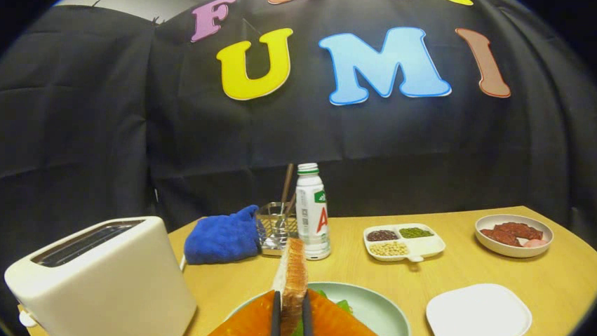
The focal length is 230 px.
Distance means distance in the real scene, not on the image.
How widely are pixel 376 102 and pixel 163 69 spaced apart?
0.923 meters

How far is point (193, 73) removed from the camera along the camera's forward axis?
31.26 inches

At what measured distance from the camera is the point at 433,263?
0.325 m

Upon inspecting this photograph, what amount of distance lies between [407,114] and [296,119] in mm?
320

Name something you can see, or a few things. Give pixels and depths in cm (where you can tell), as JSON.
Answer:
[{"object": "wooden table", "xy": [489, 266]}, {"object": "blue mitt", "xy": [222, 236], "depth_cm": 43.8}, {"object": "pale green plate", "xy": [380, 308], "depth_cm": 21.5}, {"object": "wire holder", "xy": [274, 224]}, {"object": "toaster", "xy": [106, 290], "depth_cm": 10.7}, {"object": "white square tray", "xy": [478, 323]}]

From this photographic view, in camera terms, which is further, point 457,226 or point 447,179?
point 447,179

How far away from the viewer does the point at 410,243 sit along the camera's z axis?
39.9cm

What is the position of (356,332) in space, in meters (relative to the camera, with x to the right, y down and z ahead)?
(0.028, 0.083, 0.075)

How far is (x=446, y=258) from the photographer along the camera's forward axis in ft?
1.086

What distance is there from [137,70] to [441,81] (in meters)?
1.212

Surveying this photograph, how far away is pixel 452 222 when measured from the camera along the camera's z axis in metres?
0.494

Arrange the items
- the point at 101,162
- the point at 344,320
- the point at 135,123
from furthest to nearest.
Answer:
the point at 135,123
the point at 101,162
the point at 344,320

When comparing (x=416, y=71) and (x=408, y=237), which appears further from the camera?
(x=416, y=71)

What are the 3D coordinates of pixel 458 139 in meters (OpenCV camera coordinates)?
(0.444, -0.110, 0.529)

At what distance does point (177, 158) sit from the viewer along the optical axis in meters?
0.838

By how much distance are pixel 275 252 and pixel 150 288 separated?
1.002 feet

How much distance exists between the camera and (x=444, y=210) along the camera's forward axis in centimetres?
56.4

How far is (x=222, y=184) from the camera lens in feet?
2.541
